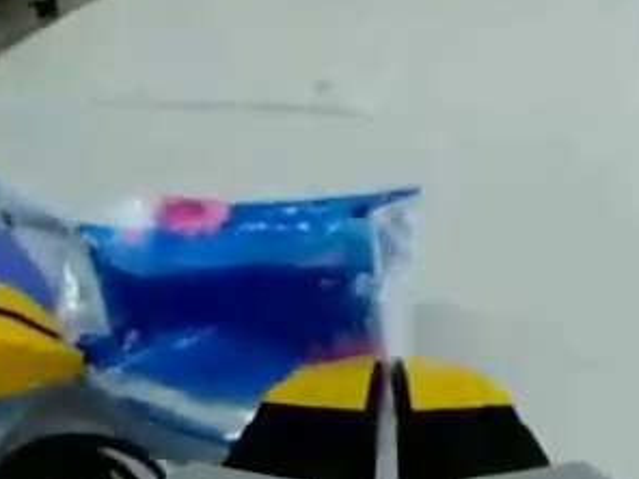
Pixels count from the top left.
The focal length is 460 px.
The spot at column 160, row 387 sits 0.153 metres from the camera.
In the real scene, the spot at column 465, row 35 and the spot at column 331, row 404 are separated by 0.439 metres, point to point.
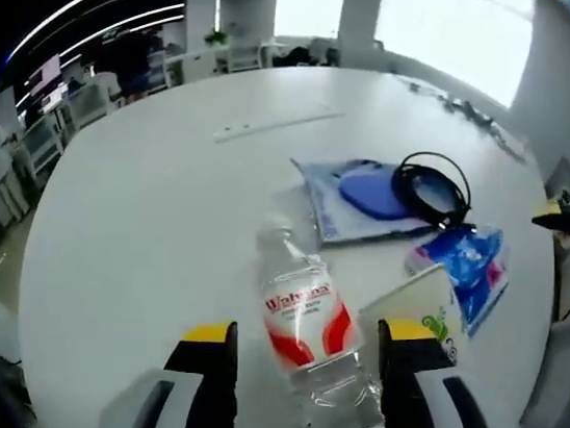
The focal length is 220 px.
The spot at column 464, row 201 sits 0.216 metres from the camera.
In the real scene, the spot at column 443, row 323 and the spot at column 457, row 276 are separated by 0.083 metres, point to point.
